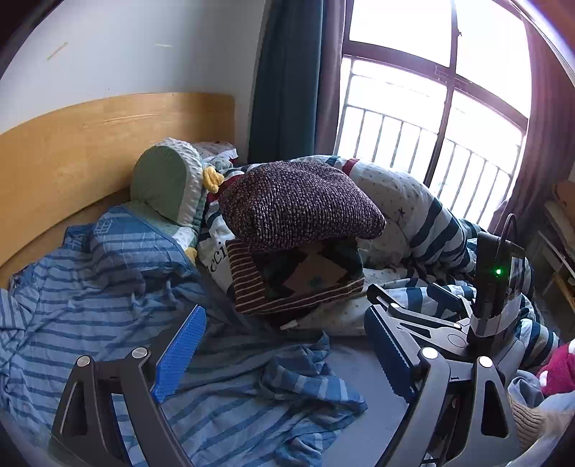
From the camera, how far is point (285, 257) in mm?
352

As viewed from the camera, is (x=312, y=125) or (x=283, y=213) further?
(x=312, y=125)

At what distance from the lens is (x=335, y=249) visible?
370 mm

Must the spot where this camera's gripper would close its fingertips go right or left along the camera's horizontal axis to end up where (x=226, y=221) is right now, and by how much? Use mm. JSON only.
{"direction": "left", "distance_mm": 102}

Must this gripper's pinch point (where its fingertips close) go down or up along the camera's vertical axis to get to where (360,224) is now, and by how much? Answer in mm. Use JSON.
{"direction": "up", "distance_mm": 64}

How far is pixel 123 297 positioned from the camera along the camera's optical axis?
438mm

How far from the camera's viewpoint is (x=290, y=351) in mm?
386

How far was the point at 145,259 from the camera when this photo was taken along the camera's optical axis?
0.460m

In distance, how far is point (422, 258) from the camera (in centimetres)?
63.6

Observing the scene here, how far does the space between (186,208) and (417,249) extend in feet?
2.360

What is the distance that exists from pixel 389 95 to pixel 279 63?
72.0 centimetres

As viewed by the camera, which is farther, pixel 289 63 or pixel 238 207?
pixel 289 63

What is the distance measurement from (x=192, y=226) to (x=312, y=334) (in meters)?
0.451

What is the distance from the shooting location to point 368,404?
12.69 inches

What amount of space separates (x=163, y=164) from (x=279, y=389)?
0.673 meters

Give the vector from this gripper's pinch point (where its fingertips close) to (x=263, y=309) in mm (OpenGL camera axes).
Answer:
(-41, -92, -280)

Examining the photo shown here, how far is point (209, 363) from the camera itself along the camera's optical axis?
0.360 m

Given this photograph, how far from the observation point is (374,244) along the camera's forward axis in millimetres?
660

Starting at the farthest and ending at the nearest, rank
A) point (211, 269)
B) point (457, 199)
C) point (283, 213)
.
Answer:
point (457, 199), point (211, 269), point (283, 213)

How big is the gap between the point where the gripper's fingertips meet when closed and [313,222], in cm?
20.2

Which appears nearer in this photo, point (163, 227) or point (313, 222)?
point (313, 222)

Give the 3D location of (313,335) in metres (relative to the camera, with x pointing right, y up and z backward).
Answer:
(0.059, -0.195, -0.437)

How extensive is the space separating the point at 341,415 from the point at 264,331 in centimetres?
23.7

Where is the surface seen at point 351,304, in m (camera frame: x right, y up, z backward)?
(0.146, -0.137, -0.463)

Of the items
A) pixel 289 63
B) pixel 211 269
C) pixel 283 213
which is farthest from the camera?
pixel 289 63

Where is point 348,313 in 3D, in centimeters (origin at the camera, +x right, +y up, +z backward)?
(13.6, -15.4, -45.2)

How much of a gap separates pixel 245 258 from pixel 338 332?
257 millimetres
